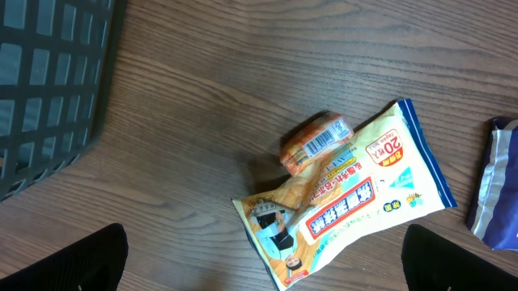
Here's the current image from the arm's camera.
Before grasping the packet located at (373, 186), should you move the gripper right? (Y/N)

Y

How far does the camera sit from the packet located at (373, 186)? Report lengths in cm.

28.3 cm

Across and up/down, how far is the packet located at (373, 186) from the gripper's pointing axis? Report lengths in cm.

right by 12.3 cm, then down by 9.1 cm

